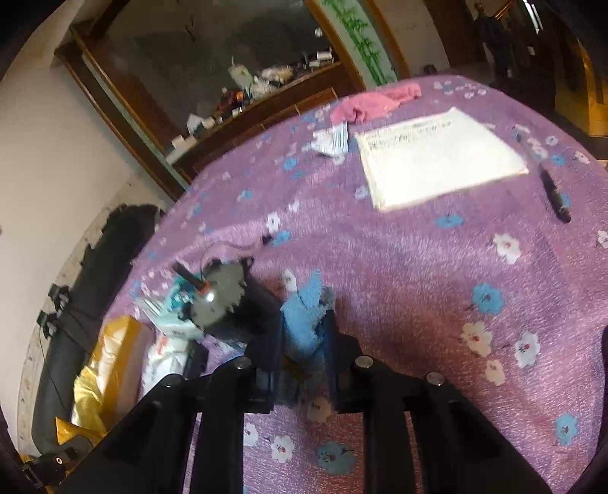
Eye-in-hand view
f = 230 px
(1) In three-dimensional space, how far apart are the point at (x=474, y=136) and the black motor seen at (x=228, y=303)? Report lengths in mm. Digits only.
Solution: 314
(2) For this image, is the blue cloth seen at (x=304, y=319) less than 70 millimetres away from the camera? (Y/N)
Solution: N
(3) Distance from camera to the point at (x=471, y=259): does it exceed 80 millimetres? (Y/N)
Solution: Y
(4) Okay, the point at (x=279, y=111) versus the black motor seen at (x=228, y=303): which one's closer to the camera?
Solution: black motor seen at (x=228, y=303)
(5) Let me know the depth of the point at (x=466, y=146). Report lengths in mm. Digits only.
Solution: 195
(6) I want to know how far the point at (x=474, y=136) is from the camera. Report lengths in mm. Digits only.
Solution: 197
(7) Give me the range from the camera to the point at (x=293, y=214). Report lengths in mm. Digits only.
Solution: 251
